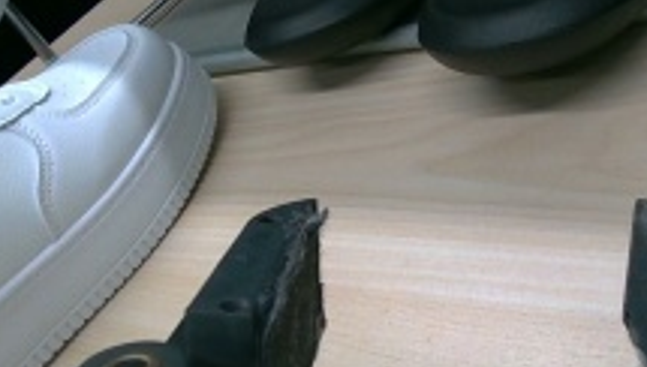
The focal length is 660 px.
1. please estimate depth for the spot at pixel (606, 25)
Roughly 0.189 m.
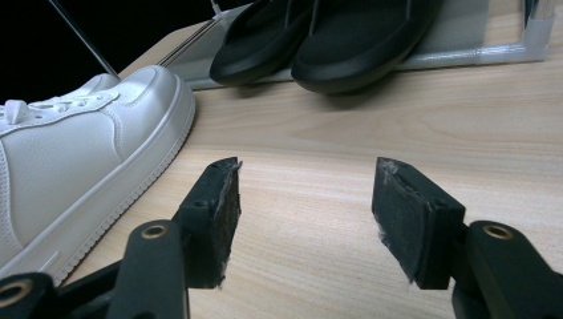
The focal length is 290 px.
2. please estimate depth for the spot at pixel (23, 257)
Roughly 0.181 m.
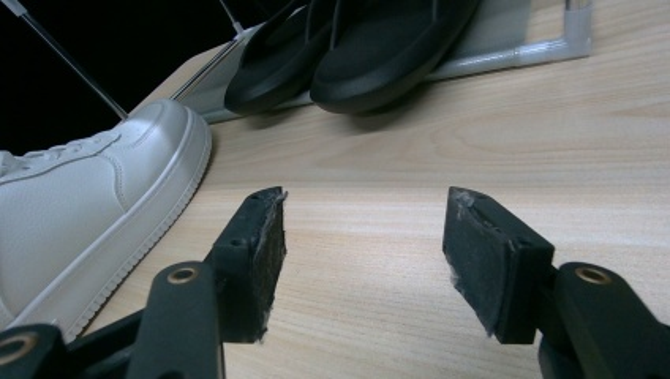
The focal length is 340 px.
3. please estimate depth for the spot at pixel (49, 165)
Roughly 0.222 m.
